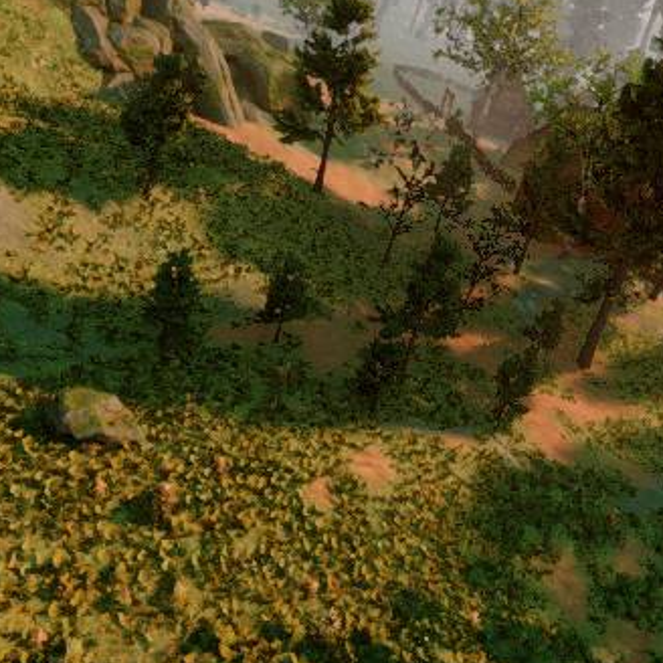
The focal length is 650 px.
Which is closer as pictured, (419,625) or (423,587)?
(419,625)

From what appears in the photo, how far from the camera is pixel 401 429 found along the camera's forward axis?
22.3 meters

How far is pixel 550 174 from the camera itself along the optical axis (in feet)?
118

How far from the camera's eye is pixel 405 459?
20907mm

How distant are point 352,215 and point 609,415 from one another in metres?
18.7

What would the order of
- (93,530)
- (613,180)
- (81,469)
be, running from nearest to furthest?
(93,530), (81,469), (613,180)

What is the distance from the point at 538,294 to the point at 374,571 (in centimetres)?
2513

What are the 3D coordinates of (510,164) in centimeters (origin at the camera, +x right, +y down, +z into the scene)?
(1765, -1642, 6021)

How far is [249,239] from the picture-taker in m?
30.7

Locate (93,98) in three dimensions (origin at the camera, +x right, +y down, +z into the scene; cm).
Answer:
(-1255, -1265, 3494)

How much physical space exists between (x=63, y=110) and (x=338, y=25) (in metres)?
14.1

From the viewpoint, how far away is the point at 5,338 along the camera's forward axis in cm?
1857

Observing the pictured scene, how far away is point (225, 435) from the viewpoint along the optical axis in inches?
756

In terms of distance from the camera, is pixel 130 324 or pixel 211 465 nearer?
pixel 211 465

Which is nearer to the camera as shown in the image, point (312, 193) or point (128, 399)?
point (128, 399)

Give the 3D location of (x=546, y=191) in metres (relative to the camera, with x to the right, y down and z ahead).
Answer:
(12.43, -8.09, 35.22)

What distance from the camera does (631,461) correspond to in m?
27.7

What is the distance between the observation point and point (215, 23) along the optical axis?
5110cm

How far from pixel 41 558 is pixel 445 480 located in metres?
11.6

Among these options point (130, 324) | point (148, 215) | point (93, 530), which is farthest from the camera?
point (148, 215)

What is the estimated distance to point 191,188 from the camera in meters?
31.0

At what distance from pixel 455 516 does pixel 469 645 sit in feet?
14.1

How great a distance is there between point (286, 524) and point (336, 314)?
47.2 ft
